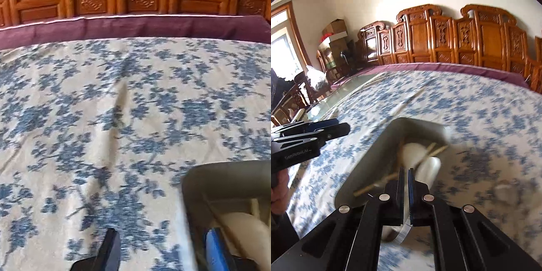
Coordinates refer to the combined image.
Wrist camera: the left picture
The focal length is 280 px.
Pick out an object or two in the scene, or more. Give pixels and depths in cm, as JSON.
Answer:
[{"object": "blue-flowered tablecloth", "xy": [73, 137], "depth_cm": 34.8}]

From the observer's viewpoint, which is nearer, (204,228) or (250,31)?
(204,228)

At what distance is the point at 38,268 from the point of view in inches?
8.57

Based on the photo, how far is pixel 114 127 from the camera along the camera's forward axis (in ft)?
1.180

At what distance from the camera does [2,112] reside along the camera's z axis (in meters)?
0.400

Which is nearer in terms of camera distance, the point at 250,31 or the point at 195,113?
the point at 195,113

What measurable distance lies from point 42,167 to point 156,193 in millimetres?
133

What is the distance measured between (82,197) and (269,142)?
0.778 ft

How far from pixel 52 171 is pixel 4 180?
58mm

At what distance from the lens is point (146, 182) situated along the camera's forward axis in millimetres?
290

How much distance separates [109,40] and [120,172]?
14.91 inches

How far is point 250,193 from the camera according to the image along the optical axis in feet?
0.837

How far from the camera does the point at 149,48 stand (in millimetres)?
554

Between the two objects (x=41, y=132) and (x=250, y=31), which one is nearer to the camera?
(x=41, y=132)

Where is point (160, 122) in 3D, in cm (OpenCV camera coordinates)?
(3.2, -1.7, 36.6)

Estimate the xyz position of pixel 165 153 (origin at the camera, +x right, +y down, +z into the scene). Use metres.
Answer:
(0.034, 0.021, 0.322)

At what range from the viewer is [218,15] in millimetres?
1100

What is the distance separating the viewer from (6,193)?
0.928 ft
